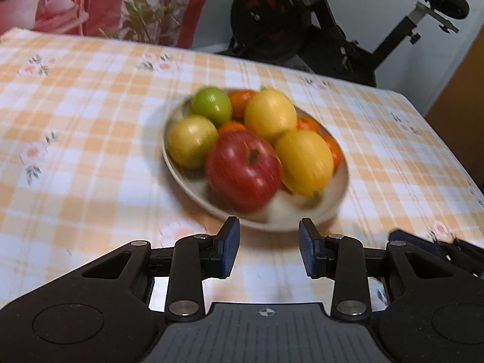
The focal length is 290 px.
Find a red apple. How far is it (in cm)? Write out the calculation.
Pixel: (242, 164)
Edges: (215, 143), (273, 196)
Span in the image = √((273 - 215)² + (196 - 143)²) = 79 px
Real span ≈ 6.0 cm
Depth = focal length × real span / span in the image = 290 × 6.0 / 79 = 22.0 cm
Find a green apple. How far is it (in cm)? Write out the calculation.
Pixel: (211, 102)
Edges: (194, 95), (231, 115)
Span in the image = √((231 - 194)² + (115 - 95)²) = 42 px
Real span ≈ 4.4 cm
Depth = focal length × real span / span in the image = 290 × 4.4 / 42 = 30.4 cm
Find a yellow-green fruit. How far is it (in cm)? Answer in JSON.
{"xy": [189, 141], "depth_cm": 23.2}
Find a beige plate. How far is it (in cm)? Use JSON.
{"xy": [283, 214], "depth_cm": 25.8}
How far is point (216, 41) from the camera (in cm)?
155.6
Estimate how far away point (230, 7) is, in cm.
144.9
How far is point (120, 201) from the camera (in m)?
0.215
